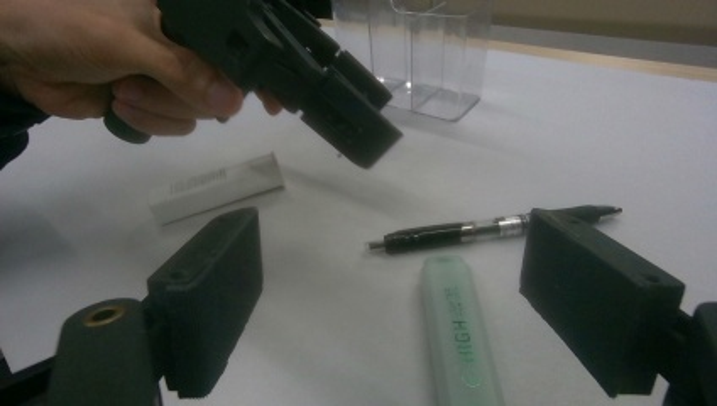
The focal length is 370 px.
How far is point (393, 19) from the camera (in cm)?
29.5
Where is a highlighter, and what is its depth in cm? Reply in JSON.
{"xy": [457, 334], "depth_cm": 15.5}
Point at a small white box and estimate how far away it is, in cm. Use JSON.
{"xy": [215, 185], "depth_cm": 24.6}
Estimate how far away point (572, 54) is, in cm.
47.0
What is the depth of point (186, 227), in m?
0.246
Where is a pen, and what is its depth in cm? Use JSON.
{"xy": [498, 227], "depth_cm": 21.4}
